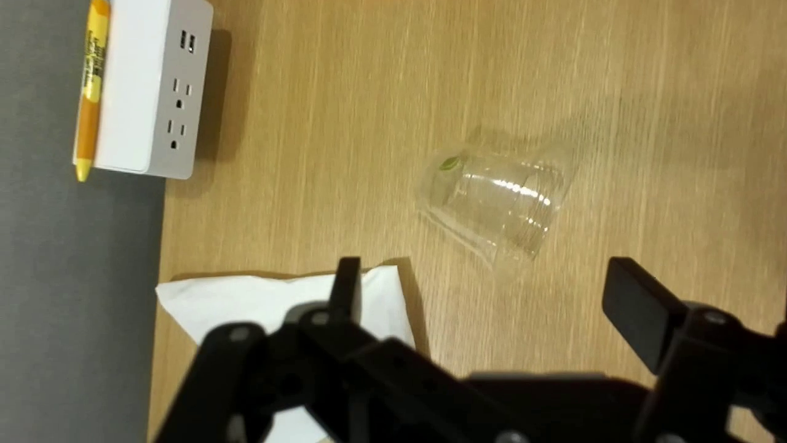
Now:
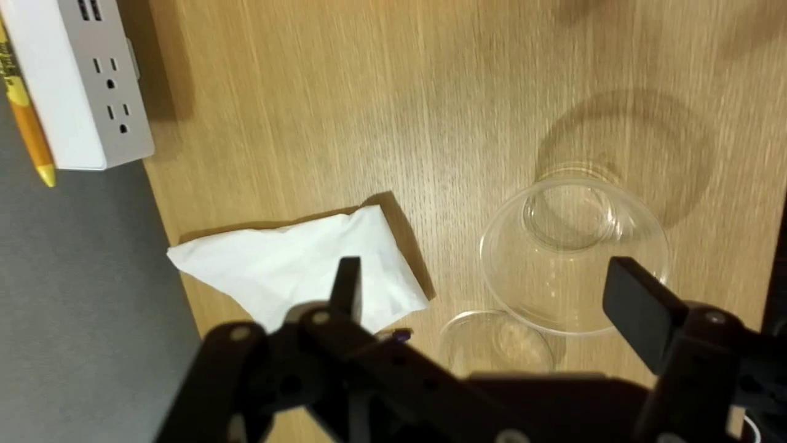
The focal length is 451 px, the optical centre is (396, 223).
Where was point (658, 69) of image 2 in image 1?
[669, 179]
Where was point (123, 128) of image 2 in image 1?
[173, 144]
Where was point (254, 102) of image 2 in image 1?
[296, 156]
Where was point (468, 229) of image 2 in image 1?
[480, 306]
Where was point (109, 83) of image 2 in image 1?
[178, 103]
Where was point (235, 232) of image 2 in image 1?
[236, 277]
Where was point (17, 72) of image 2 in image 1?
[100, 74]
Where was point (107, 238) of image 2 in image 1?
[91, 269]
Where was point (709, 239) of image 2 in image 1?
hidden
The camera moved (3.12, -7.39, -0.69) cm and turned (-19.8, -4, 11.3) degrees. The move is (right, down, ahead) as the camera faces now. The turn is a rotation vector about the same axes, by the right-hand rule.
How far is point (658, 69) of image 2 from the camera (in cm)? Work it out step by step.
In image 1: (669, 179)
Lens distortion: small
With the camera's turn undone = (669, 179) rotated by (19.8, 4, -11.3) degrees = (720, -66)
Disparity in y = -66 - 69 = -135 px
Pixels from centre = -66 - 223 = -289 px
Depth = (focal length * move down - pixels from centre * move ahead) / disparity = (451 * (-7.39) - (-289) * (-0.69)) / (-135) = (-3332.89 - 199.41) / (-135) = -3532.3 / (-135) = 26.2 cm
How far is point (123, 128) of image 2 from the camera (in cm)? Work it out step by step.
In image 1: (173, 144)
Lens distortion: small
With the camera's turn undone = (173, 144) rotated by (19.8, 4, -11.3) degrees = (161, 22)
Disparity in y = 22 - 128 = -106 px
Pixels from centre = 22 - 223 = -201 px
Depth = (focal length * move down - pixels from centre * move ahead) / disparity = (451 * (-7.39) - (-201) * (-0.69)) / (-106) = (-3332.89 - 138.69) / (-106) = -3471.58 / (-106) = 32.8 cm
